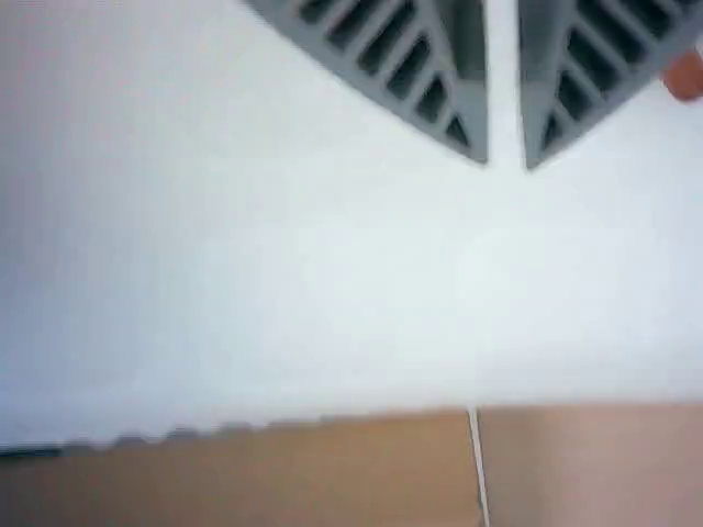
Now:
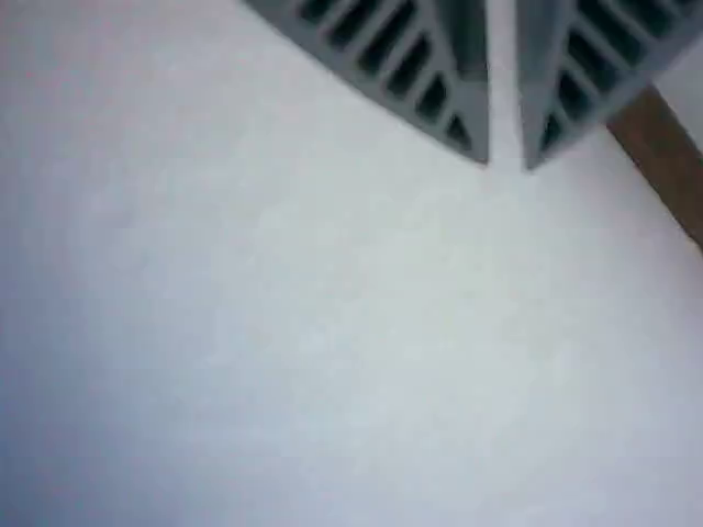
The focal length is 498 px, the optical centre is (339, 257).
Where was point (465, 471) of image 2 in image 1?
out of view
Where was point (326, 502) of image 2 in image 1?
out of view
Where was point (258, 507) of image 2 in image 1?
out of view
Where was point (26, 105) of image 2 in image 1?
[84, 241]
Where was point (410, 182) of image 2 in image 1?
[395, 307]
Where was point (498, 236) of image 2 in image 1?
[468, 354]
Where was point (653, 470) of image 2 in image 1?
out of view
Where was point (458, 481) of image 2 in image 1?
out of view
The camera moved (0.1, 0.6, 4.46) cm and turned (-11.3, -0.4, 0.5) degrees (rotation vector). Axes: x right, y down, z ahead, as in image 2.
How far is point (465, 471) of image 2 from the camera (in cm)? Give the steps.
Same point in image 1: out of view, so can't triangulate
Depth ≈ 15.9 cm
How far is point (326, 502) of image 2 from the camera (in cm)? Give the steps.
Same point in image 1: out of view, so can't triangulate
Depth ≈ 15.5 cm
